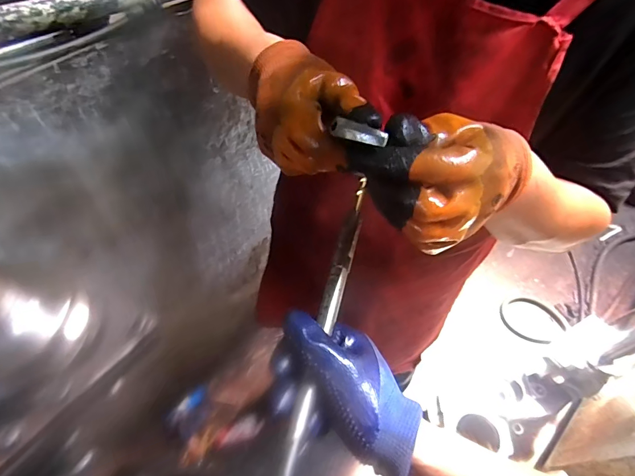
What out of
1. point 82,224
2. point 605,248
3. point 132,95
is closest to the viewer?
point 132,95

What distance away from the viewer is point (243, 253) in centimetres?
106.9

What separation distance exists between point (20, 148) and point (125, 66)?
0.597 feet

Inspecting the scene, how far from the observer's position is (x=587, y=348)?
37.77 inches

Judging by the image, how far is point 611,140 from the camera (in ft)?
1.253

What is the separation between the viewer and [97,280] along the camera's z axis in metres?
0.754

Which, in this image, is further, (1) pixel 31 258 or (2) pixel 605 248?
(2) pixel 605 248

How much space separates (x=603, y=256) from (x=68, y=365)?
1.842 meters

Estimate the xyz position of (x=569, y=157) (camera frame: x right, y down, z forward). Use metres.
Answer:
(0.258, -0.083, 0.396)

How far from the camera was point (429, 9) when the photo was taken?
367 millimetres

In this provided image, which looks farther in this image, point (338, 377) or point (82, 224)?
point (82, 224)

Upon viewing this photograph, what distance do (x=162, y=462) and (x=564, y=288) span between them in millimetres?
1521

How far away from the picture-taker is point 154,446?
1.077 m

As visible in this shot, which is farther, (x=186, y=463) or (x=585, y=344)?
(x=186, y=463)

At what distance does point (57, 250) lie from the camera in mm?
640

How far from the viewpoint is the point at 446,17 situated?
0.362m

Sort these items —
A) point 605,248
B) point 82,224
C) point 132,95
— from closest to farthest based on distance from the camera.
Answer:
point 132,95 → point 82,224 → point 605,248

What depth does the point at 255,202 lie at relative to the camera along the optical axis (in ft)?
3.202

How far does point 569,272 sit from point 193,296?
1.405 meters

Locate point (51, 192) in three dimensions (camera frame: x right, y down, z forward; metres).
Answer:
(-0.408, -0.069, 0.578)

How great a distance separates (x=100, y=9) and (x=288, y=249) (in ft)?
1.339

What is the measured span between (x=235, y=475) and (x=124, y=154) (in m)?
0.996

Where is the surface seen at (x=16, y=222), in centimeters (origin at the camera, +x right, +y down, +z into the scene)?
(-44.9, -2.2, 56.1)
